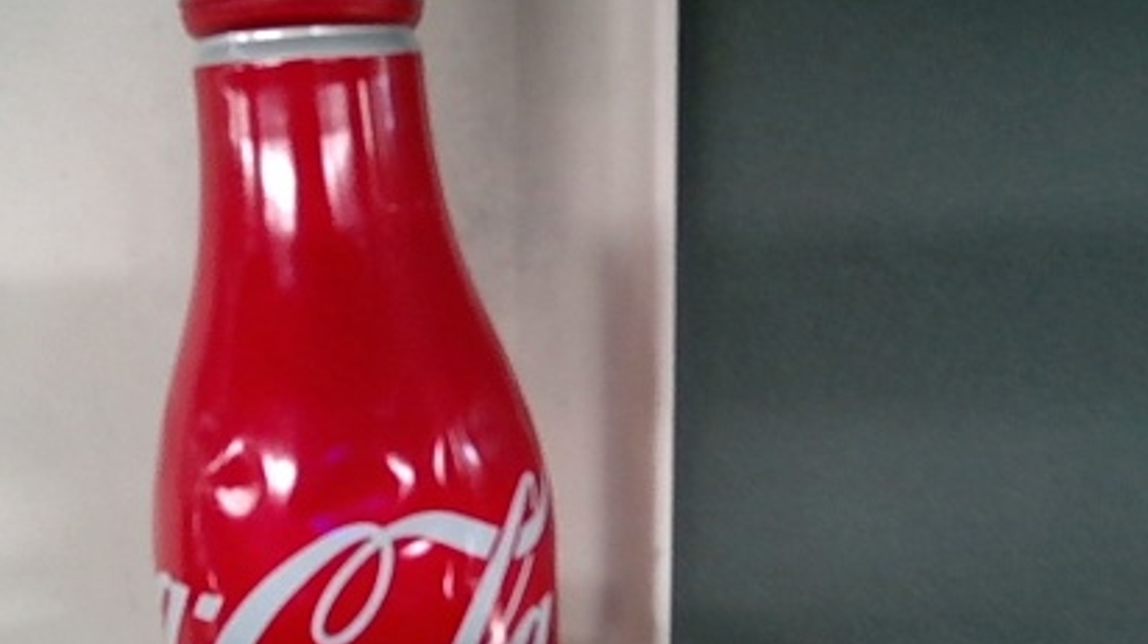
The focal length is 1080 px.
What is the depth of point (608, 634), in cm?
19.3
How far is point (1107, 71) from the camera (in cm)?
18.1
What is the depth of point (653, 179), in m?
0.18
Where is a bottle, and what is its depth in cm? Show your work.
Position in the image: (355, 550)
Edges: (162, 438), (530, 427)
Apparent span = √((530 − 162)² + (438 − 427)²) = 368 px
Real span ≈ 3.9 cm
Distance from the camera = focal length × real span / apparent span = 1080 × 3.9 / 368 = 11.4 cm
